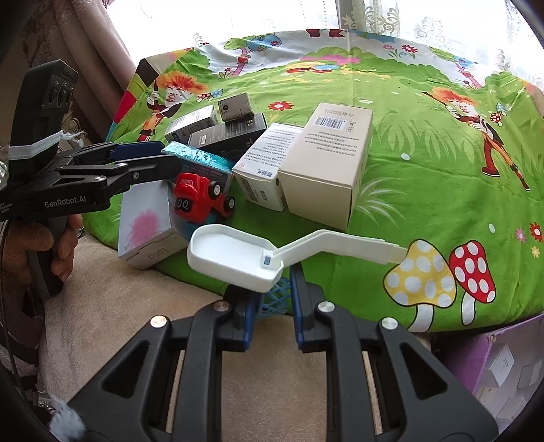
Question: How wide should I open the fingers to get around the red toy car?
Answer: The red toy car measures 0.036 m across.

Question: Next: the red toy car or the white plastic scoop, which is closer to the camera?
Answer: The red toy car and the white plastic scoop differ in depth, and the closer of them is the white plastic scoop.

Question: dist the red toy car at [201, 197] to the beige cushion at [136, 306]?
Answer: Measured point to point, the red toy car and the beige cushion are 0.097 m apart.

